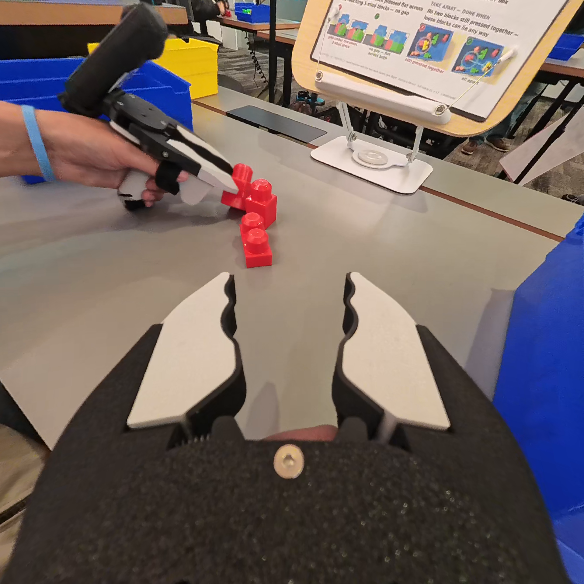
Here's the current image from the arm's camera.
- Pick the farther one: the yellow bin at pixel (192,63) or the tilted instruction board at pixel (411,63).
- It would be the yellow bin.
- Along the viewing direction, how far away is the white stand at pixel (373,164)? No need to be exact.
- The depth is 19 in.
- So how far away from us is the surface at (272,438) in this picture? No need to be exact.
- That's 8 in.
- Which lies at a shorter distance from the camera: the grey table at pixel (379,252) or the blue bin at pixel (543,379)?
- The blue bin sits closer.
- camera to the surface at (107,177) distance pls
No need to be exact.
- That's 11 in.
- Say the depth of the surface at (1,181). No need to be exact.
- I'd say 14 in.
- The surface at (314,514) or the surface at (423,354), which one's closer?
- The surface at (314,514), by the look of it.
